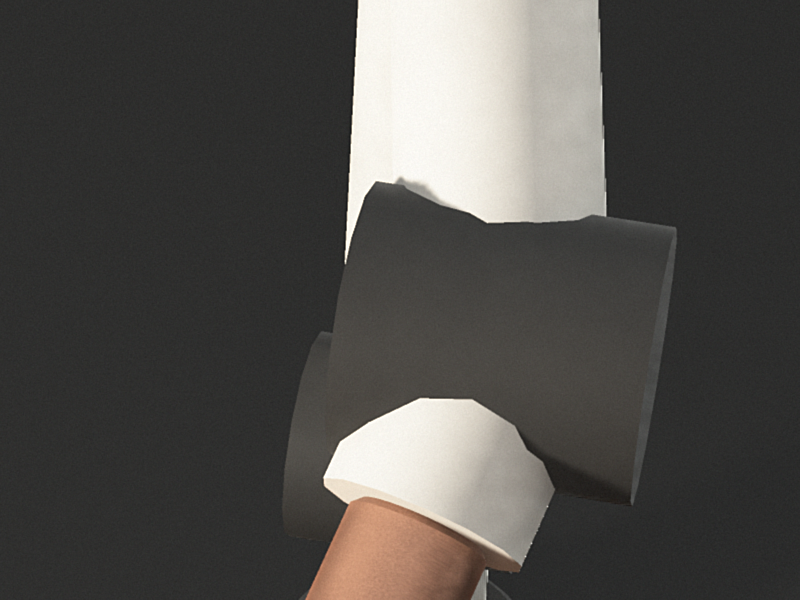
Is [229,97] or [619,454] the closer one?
[619,454]

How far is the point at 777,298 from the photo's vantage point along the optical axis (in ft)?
5.712

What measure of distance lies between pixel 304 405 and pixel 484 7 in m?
0.363

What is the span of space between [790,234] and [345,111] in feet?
0.938

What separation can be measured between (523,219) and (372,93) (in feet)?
0.837

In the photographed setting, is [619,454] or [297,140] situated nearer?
[619,454]

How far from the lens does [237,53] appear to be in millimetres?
1891

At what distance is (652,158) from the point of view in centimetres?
182.8

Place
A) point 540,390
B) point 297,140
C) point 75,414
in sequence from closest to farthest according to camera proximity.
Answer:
point 540,390 < point 75,414 < point 297,140

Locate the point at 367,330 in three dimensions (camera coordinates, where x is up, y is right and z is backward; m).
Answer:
(-0.010, -0.011, -1.000)

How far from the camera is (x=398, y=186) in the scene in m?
1.041

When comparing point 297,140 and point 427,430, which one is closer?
point 427,430

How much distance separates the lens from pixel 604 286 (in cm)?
99.7

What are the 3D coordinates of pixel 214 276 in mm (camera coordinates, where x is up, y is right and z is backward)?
(14, -108, -1741)

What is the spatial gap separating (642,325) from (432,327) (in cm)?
7.0

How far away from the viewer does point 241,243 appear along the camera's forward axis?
1.763 m

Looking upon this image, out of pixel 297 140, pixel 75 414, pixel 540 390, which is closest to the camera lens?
pixel 540 390

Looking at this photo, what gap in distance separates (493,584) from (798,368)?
0.873ft

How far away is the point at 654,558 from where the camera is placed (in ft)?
5.223

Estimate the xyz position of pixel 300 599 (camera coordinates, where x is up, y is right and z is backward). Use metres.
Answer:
(-0.152, -0.051, -1.522)

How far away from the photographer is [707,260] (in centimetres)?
176.3

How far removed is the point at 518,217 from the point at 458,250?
2.6 cm

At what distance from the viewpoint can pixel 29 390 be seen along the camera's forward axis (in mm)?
1670
